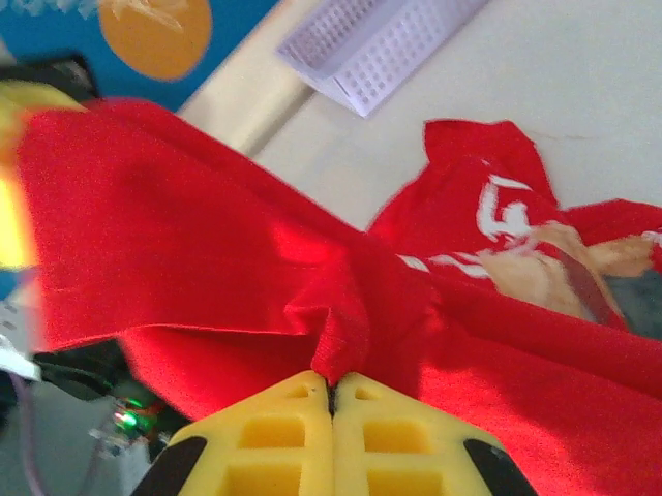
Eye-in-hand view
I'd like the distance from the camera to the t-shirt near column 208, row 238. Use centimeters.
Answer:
11.3
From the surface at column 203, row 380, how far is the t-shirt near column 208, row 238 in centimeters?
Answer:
3.8
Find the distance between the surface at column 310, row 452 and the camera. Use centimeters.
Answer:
6.0
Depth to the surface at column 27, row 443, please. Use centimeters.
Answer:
63.2
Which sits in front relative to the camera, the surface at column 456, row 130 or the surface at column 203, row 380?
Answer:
surface at column 203, row 380
